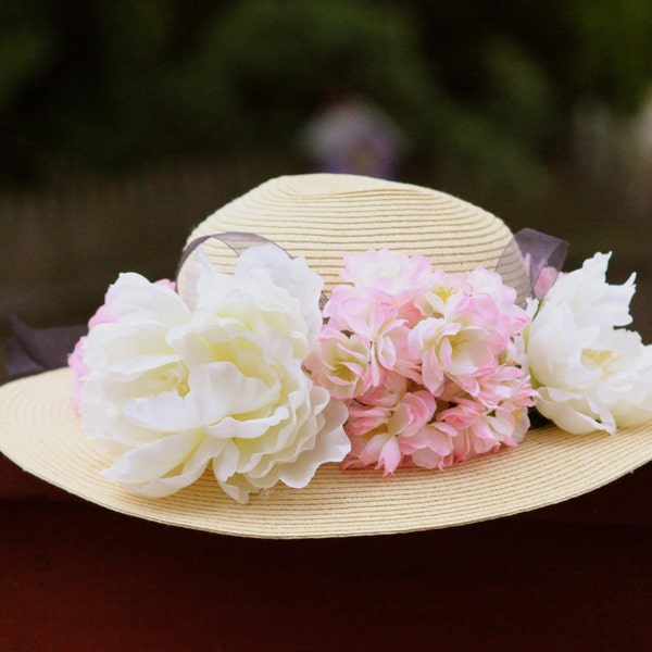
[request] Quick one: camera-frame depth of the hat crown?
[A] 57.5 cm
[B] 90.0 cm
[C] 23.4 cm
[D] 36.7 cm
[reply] B
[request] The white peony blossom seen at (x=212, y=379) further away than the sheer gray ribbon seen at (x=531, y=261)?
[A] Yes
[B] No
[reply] B
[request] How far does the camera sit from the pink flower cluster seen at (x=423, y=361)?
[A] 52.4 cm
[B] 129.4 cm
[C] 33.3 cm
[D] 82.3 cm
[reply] D
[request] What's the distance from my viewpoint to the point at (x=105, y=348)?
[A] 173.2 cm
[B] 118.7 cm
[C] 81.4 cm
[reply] C
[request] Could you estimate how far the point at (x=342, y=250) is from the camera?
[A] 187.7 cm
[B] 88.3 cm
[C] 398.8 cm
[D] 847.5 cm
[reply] B
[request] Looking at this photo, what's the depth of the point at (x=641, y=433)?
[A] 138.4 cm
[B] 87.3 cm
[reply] B
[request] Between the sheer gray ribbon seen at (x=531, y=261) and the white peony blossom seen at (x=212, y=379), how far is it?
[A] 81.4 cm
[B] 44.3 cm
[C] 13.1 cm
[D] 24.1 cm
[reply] D
